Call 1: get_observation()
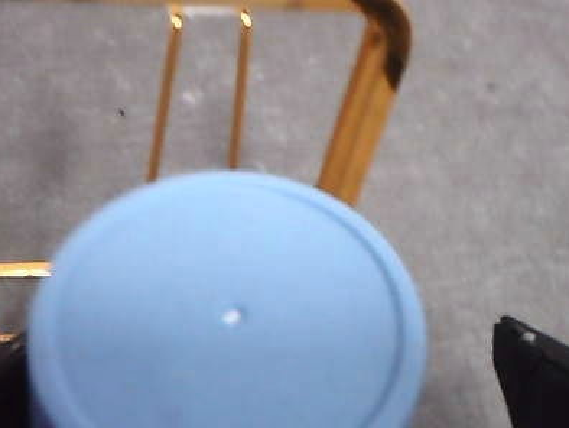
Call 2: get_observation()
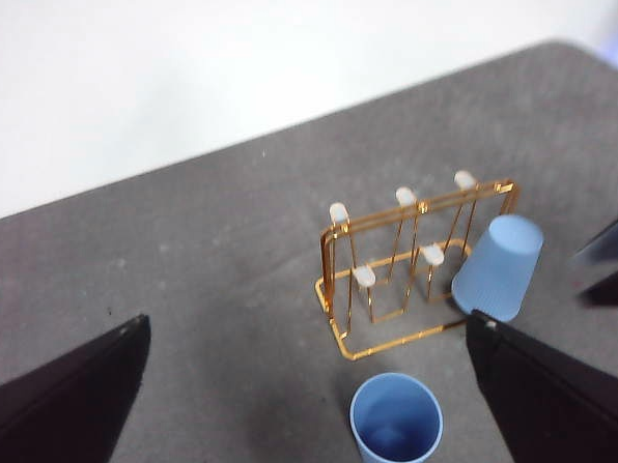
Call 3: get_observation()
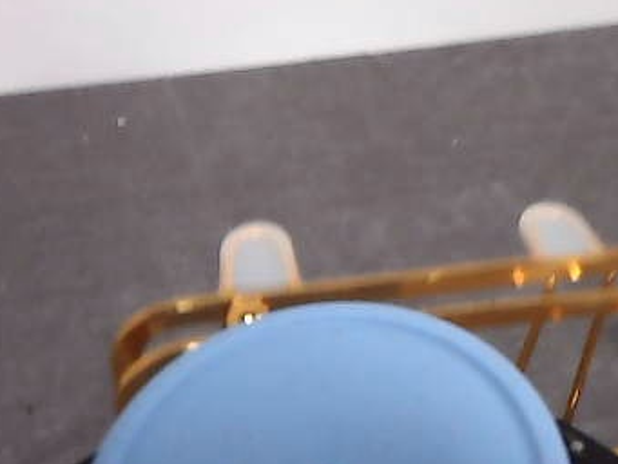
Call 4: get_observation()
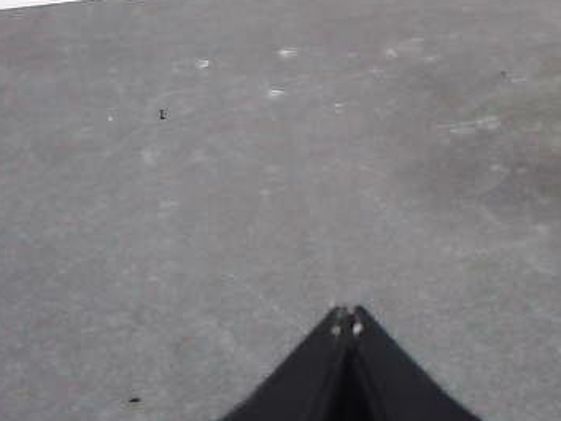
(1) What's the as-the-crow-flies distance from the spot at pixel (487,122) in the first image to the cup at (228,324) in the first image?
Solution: approx 337 millimeters
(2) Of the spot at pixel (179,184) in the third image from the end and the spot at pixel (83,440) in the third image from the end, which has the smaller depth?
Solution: The spot at pixel (83,440) in the third image from the end is nearer.
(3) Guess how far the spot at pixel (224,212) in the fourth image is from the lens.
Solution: The spot at pixel (224,212) in the fourth image sits about 382 millimeters away.
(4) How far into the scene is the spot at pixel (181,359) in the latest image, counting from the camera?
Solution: Around 299 millimeters.
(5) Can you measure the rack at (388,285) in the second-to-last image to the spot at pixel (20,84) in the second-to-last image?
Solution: The distance is about 450 millimeters.
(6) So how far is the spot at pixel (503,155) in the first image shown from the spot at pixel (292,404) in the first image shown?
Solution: I'd say 322 millimeters.
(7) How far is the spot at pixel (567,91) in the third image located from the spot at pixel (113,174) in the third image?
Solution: I'd say 337 millimeters.
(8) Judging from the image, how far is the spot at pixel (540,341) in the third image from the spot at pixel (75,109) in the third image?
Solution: My estimate is 350 millimeters.
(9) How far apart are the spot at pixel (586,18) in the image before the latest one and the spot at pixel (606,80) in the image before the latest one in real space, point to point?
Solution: Just about 70 millimeters.
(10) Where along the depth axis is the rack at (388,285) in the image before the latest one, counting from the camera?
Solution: Around 183 millimeters.
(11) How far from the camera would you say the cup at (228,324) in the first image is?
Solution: I'd estimate 99 millimeters.
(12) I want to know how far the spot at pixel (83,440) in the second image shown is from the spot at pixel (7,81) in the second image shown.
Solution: Somewhere around 720 millimeters.
